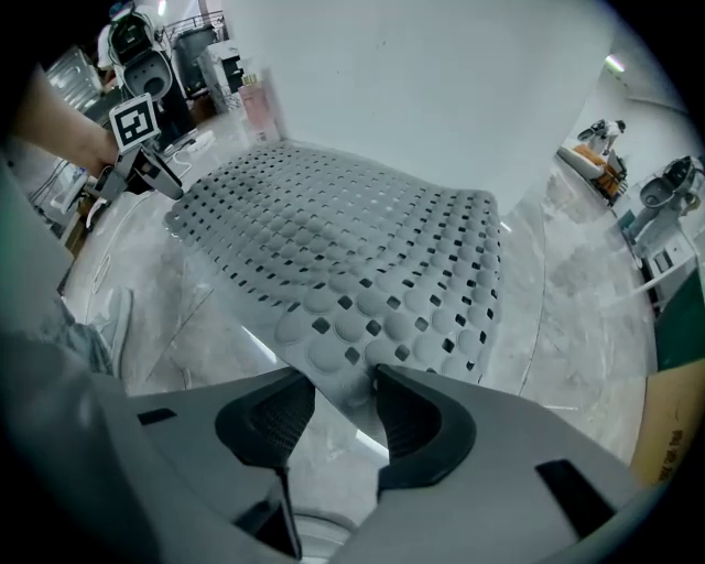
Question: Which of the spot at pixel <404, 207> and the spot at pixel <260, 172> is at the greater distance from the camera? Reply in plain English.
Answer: Looks like the spot at pixel <260, 172>.

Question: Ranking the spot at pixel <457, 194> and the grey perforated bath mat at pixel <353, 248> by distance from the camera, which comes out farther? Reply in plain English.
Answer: That's the spot at pixel <457, 194>.

